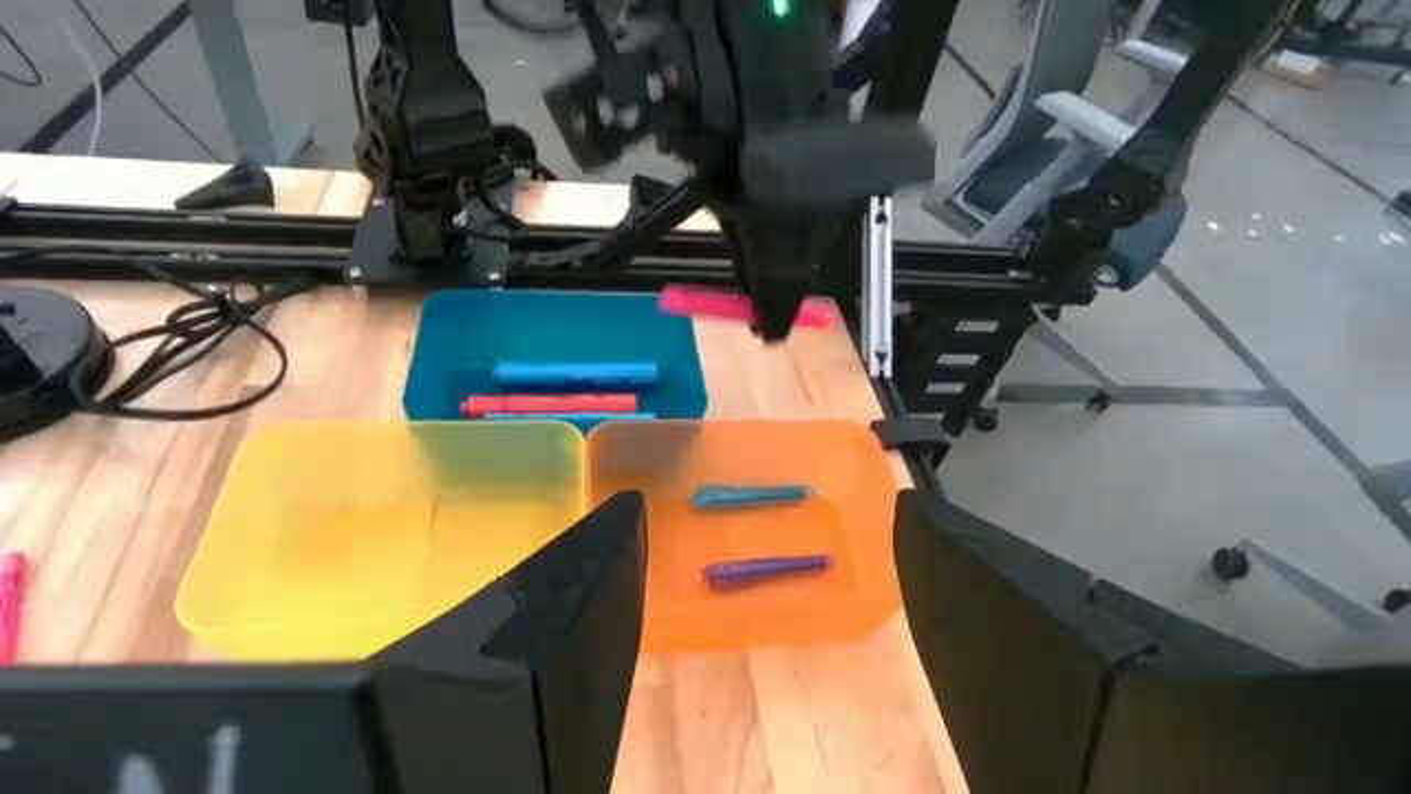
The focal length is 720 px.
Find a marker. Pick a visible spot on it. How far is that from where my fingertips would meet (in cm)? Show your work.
Where the fingertips would meet: pixel (777, 528), depth ≈ 11.0 cm
Marker: pixel (609, 373), depth ≈ 52.9 cm
Forward = object depth − fingertip depth = 52.9 − 11.0 = 41.9 cm
Right of the fingertips ≈ -8.5 cm
Down from the fingertips ≈ -4.1 cm
Straight-line distance = √(forward² + right² + down²) = √(41.9² + (-8.5)² + (-4.1)²) = 42.9 cm
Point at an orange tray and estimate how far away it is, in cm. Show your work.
Location: (658, 459)
Opposite edges: (740, 422), (747, 647)
Apparent size = √((747 − 740)² + (647 − 422)²) = 225 px
Actual size ≈ 13.6 cm
Depth = focal length × actual size / apparent size = 720 × 13.6 / 225 = 43.5 cm
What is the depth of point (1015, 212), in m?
1.508
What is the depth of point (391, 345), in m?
0.545
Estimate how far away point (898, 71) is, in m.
0.530
